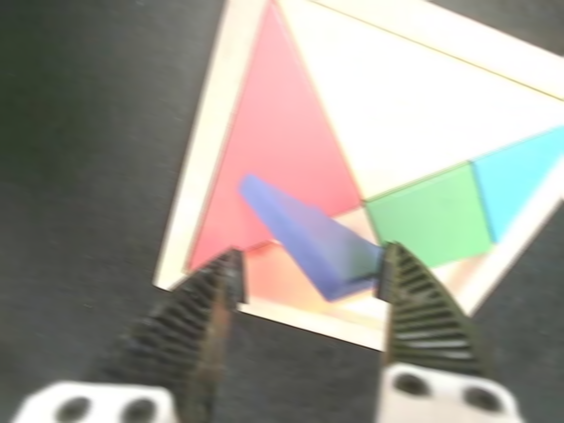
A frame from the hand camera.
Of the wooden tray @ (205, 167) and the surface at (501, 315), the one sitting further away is the surface at (501, 315).
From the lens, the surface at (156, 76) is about 0.125 m away.
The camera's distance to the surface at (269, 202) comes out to 0.132 m.
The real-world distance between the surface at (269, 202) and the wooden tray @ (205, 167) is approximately 0.026 m.
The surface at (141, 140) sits 0.135 m from the camera.
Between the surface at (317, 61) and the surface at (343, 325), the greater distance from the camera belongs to the surface at (343, 325).
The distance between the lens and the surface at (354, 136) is 0.134 m.
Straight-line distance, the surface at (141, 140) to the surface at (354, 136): 0.072 m.
